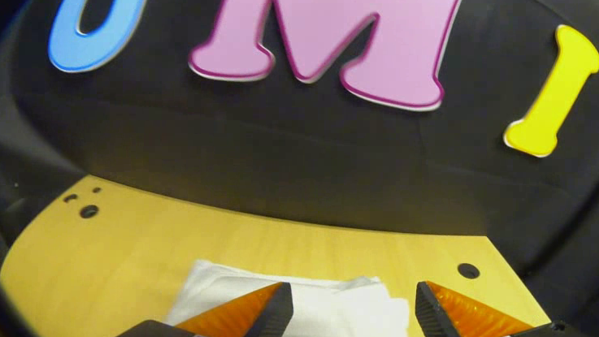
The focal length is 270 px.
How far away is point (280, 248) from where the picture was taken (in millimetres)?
450

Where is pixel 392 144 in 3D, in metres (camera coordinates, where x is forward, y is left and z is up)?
(0.367, -0.138, 0.042)

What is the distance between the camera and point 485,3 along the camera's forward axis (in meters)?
0.210

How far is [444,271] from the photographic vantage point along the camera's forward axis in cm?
40.0

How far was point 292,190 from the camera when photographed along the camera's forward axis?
0.451 m

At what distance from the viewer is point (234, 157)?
417mm

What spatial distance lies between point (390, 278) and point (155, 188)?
1.678 ft

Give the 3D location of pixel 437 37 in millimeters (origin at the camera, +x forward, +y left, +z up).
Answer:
(257, -164, 193)

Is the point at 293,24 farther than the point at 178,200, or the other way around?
the point at 178,200

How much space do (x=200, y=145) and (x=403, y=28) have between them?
357mm

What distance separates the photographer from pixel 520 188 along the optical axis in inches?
14.56

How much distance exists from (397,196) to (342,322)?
0.860ft

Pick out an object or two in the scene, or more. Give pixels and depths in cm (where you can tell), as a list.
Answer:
- wooden table (105, 255)
- white trousers (332, 328): 29.5 cm

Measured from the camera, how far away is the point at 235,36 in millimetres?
290

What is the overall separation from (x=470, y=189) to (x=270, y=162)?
36.2 centimetres

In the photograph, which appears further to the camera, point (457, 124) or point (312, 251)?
point (312, 251)

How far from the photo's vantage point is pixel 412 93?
314 mm

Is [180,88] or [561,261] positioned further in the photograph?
[561,261]
